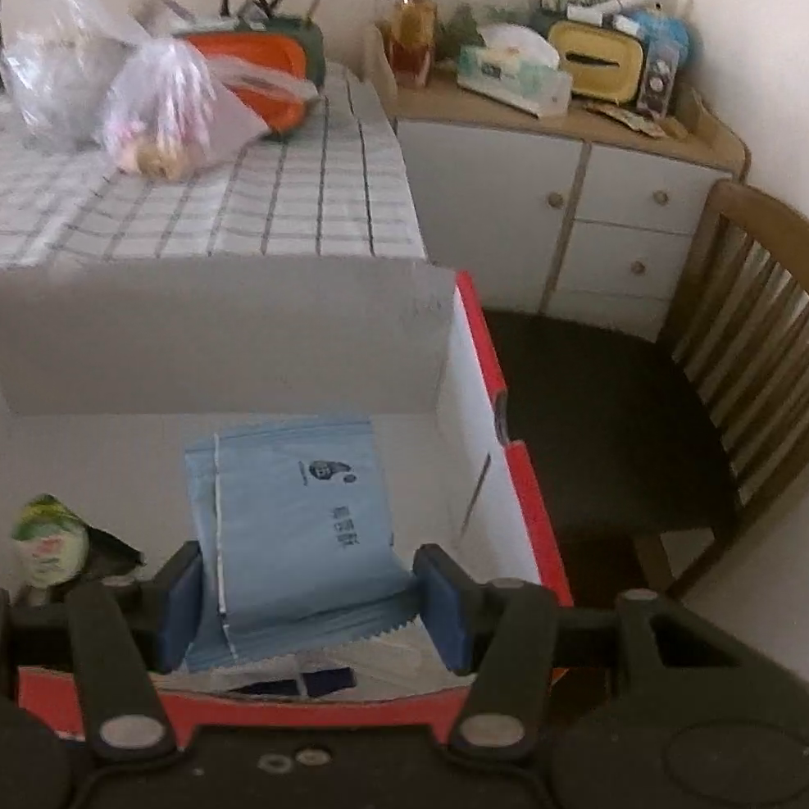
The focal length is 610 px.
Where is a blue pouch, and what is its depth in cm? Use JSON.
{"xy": [288, 501], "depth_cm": 14.1}
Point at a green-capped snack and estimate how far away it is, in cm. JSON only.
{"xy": [52, 542], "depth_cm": 24.6}
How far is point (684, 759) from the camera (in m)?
0.05
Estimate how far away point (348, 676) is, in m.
0.23
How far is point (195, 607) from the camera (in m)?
0.12
